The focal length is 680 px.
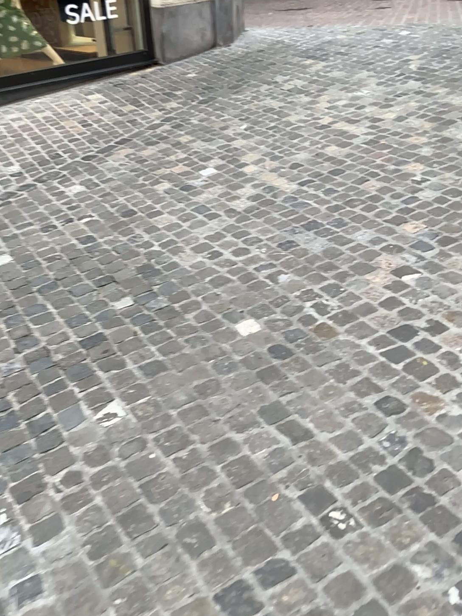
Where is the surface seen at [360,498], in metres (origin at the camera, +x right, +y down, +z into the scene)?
(0.34, 0.50, 1.82)

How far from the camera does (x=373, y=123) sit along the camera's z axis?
4.47 meters

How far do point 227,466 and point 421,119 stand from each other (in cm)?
318

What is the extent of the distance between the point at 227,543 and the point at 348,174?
254 cm

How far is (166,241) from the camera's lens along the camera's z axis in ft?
11.2

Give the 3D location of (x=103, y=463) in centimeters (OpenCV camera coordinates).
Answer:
(-39, 47, 208)

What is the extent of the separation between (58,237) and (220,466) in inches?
81.1

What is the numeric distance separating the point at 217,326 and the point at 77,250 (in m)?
1.16

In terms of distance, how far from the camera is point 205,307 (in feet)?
9.13

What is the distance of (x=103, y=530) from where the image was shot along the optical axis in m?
1.86

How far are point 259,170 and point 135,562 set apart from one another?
9.04ft

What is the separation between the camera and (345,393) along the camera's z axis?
2206 millimetres

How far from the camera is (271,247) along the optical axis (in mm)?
3175

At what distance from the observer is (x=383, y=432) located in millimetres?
2029

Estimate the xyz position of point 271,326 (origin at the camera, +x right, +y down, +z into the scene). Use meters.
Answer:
(0.16, 0.07, 2.59)

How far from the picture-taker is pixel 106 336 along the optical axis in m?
2.71

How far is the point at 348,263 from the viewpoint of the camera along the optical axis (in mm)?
2937
